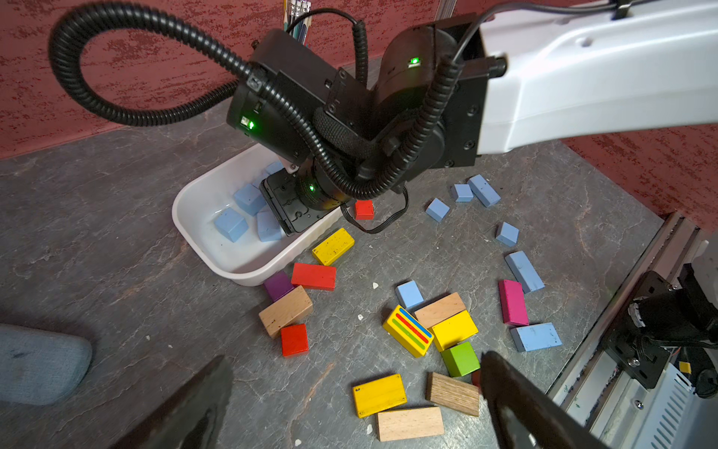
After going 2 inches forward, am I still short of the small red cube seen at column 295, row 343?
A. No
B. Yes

B.

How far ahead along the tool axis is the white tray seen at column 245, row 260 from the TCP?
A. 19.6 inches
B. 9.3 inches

B.

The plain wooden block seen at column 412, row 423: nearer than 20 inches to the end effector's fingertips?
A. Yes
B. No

A.

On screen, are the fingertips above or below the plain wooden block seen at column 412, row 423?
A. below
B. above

B.

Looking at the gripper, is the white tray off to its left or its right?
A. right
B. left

B.

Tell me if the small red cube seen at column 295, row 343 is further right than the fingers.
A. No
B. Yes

A.

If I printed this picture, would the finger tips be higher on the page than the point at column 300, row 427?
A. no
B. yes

B.

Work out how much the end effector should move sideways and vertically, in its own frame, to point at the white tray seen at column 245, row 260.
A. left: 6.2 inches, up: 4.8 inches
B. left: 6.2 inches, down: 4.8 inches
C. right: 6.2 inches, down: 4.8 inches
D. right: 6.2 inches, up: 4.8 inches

B.

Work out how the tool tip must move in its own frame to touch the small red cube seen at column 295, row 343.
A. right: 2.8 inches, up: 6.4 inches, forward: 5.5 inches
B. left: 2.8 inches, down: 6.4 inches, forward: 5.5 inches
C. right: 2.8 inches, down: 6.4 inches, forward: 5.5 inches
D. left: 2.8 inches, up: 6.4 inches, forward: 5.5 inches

B.

